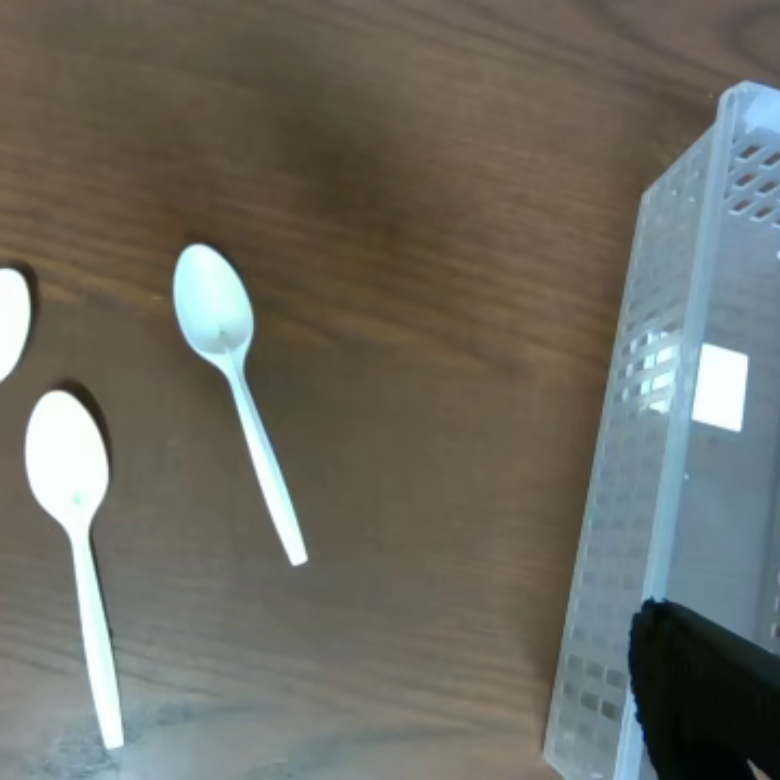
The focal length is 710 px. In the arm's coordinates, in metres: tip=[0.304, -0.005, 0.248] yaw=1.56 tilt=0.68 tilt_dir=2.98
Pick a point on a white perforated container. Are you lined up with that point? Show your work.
White perforated container: pixel (772, 518)
Where the gripper would land if lowered vertically: (229, 572)
Offset right in the image: about 0.293 m
Offset up in the image: about 0.029 m
Image right, in the arm's axes = (cos(yaw), sin(yaw)) = (cos(1.56), sin(1.56)) = (0.011, 1.000)
Image up, in the arm's axes = (-sin(yaw), cos(yaw)) = (-1.000, 0.011)
Move = offset right * image right + offset up * image up = 0.293 * (0.011, 1.000) + 0.029 * (-1.000, 0.011) = (-0.026, 0.293) m
Target = tip + move = (0.304, -0.005) + (-0.026, 0.293) = (0.278, 0.288) m
Length of the move = sqrt((-0.026)^2 + 0.293^2) = 0.294 m
Lined up (within 0.02 m)? 0.294 >= 0.02, so no
